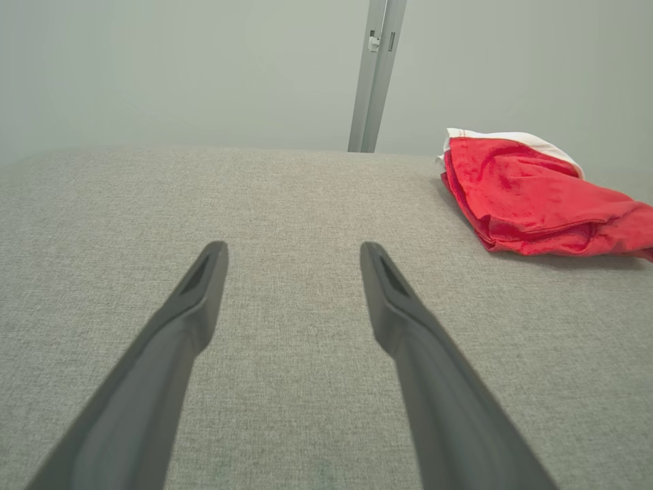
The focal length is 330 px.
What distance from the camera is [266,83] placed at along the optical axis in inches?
24.86

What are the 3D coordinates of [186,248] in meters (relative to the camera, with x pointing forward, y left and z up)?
(0.246, 0.109, -0.003)

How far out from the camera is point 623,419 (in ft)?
0.648

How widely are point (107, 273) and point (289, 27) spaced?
554 mm

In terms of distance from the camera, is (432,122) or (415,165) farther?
(432,122)

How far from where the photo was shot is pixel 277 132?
708 mm

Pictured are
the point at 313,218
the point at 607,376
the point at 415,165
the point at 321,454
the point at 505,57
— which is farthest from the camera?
the point at 505,57

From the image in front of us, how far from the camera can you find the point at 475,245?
0.296 m

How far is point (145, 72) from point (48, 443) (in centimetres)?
63.6

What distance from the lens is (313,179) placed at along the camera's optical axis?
359 mm

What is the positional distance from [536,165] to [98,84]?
2.318ft

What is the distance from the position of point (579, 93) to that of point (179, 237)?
3.002ft

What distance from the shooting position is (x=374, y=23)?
0.603m

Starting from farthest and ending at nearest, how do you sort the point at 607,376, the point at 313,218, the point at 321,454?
the point at 313,218 > the point at 607,376 > the point at 321,454

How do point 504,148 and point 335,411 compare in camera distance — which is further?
point 504,148

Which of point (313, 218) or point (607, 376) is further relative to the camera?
point (313, 218)

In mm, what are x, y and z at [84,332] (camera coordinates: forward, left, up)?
(180, 144, -53)

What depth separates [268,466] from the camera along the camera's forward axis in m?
0.152

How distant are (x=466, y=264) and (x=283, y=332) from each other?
158mm

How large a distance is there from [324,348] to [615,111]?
0.997m

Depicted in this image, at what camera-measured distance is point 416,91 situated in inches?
27.54

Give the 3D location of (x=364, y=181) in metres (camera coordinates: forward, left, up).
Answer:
(0.369, -0.041, 0.070)

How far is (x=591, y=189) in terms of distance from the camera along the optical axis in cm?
28.7
